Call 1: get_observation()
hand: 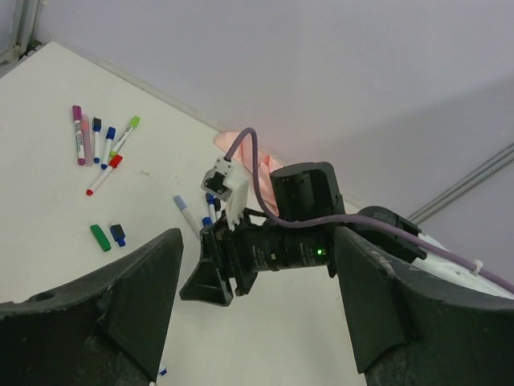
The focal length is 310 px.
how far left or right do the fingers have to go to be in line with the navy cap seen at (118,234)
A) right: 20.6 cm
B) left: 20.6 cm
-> B) left: 20.6 cm
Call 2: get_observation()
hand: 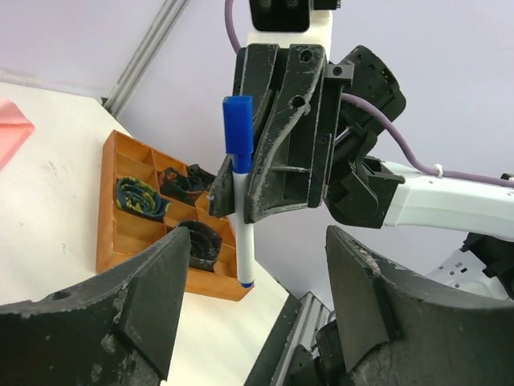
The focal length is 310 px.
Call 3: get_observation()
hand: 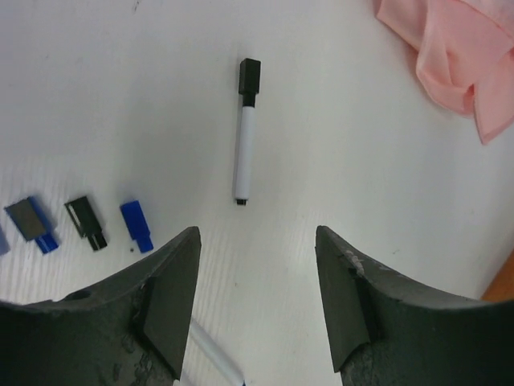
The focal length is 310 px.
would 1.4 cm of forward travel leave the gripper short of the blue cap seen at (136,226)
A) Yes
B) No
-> A) Yes
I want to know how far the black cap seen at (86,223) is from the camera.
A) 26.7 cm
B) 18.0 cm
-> B) 18.0 cm
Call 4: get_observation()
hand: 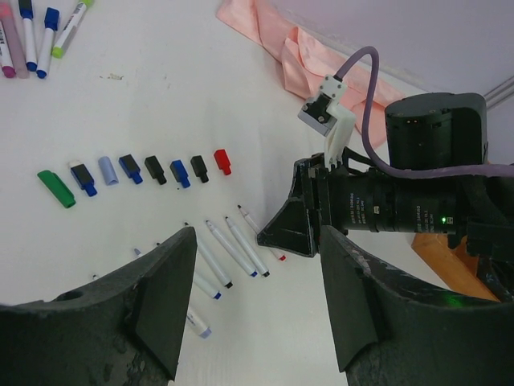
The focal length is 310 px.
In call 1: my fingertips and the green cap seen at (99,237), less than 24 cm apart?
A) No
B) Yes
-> A) No
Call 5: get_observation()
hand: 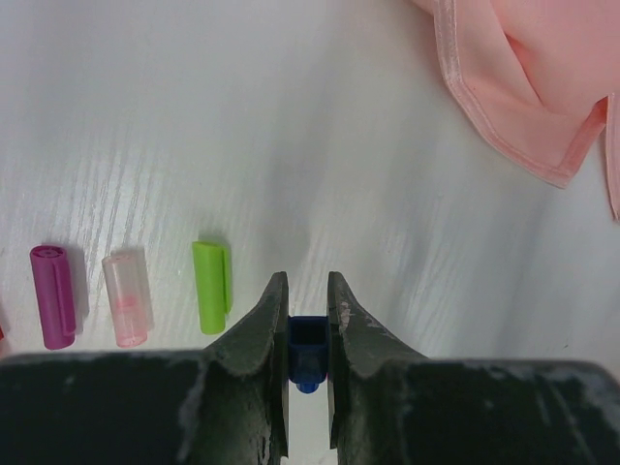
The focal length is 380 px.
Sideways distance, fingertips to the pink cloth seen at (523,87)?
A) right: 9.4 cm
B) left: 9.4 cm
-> A) right: 9.4 cm
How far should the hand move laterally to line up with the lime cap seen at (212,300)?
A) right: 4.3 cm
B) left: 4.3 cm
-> B) left: 4.3 cm
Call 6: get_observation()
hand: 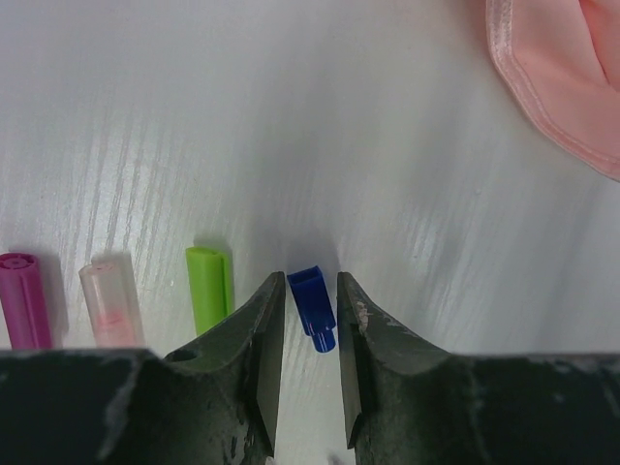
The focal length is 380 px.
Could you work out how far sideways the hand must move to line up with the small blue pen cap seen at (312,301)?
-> Right: 0.1 cm.
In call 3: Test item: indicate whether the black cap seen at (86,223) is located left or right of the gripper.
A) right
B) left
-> B) left
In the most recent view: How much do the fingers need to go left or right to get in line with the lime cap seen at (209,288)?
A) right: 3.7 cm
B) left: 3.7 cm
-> B) left: 3.7 cm
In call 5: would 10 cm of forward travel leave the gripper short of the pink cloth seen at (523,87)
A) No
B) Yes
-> A) No
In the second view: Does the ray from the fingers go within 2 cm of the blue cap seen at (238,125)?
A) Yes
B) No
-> B) No
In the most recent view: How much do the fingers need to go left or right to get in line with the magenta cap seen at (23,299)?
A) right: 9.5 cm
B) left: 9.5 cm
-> B) left: 9.5 cm
